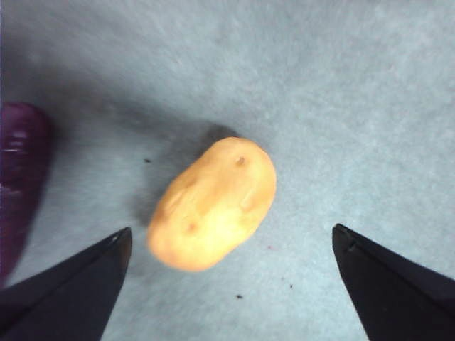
<question>If you cut the photo vertically between the potato and the eggplant, would the eggplant be on the left-hand piece?</question>
<answer>yes</answer>
<question>Pick the item nearer the photo's right edge: the eggplant or the potato?</question>
<answer>the potato</answer>
